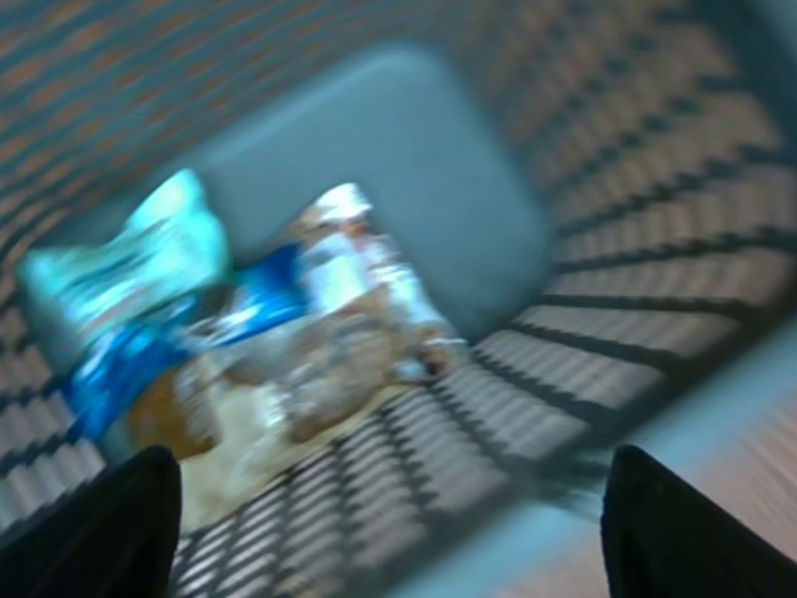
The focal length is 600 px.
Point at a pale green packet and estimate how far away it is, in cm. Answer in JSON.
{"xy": [108, 282], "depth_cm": 39.7}
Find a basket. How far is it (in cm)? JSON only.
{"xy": [540, 80], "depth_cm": 35.3}
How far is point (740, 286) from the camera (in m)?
0.24
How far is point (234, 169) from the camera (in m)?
0.45
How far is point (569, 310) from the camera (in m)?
0.36
